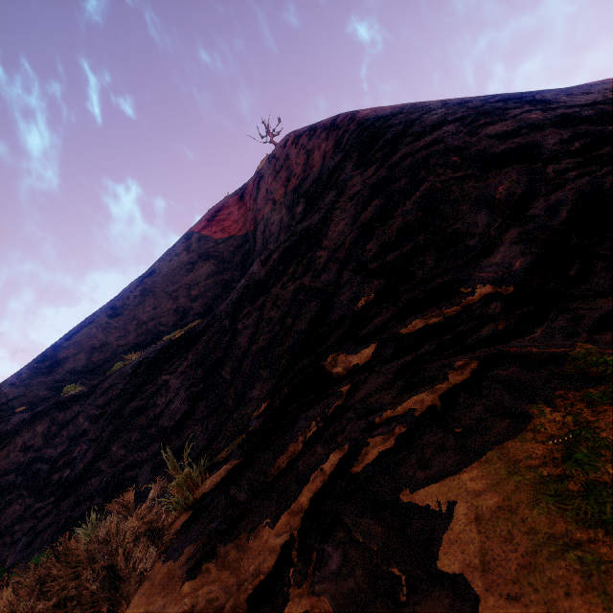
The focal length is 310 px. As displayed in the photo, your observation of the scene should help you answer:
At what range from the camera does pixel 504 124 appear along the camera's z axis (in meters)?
4.30

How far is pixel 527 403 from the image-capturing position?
4.32ft

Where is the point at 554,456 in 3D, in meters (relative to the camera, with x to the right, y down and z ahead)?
(0.87, 0.53, 1.08)

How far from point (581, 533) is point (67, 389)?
43.6 ft

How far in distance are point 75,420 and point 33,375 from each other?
5796 mm

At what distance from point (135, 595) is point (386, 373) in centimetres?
214

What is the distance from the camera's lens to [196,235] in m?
14.5

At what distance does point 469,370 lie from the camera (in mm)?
1717

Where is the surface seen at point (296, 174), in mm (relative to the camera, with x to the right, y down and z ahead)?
(-332, -4344, 10109)

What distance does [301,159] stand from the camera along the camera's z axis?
33.5 ft

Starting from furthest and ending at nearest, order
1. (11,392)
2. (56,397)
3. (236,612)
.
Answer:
(11,392)
(56,397)
(236,612)

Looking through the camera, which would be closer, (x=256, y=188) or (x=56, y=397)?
(x=56, y=397)

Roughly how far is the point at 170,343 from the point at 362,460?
8.30 meters

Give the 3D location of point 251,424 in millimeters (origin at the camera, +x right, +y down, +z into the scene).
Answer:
(-596, 1281, 3318)

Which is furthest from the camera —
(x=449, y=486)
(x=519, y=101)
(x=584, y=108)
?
(x=519, y=101)

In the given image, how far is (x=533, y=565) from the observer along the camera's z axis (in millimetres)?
854

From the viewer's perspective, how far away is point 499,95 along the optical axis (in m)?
5.94

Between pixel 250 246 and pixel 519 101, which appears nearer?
pixel 519 101

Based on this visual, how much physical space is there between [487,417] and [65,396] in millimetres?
12210

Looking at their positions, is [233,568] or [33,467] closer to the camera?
[233,568]

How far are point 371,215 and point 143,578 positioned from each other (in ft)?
14.9

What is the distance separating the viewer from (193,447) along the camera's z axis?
4500 mm

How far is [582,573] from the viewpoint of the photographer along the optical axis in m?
0.78
